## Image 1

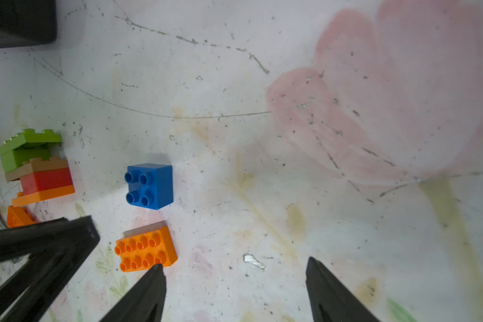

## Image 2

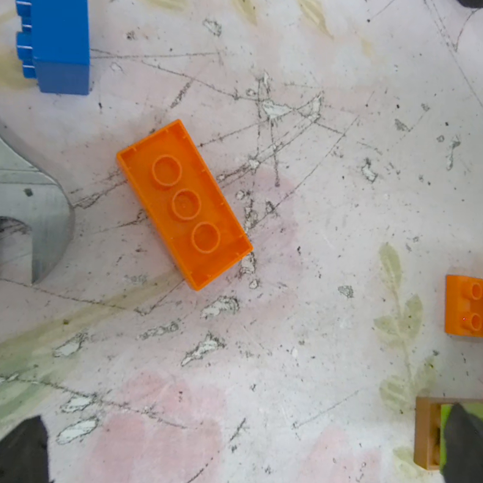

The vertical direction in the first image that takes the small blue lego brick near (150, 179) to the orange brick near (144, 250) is down.
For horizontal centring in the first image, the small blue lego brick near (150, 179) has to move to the right.
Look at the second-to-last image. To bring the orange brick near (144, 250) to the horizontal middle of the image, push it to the right.
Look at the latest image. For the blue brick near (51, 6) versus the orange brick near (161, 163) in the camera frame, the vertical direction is up.
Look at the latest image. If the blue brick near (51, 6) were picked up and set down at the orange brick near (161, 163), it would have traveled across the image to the right.
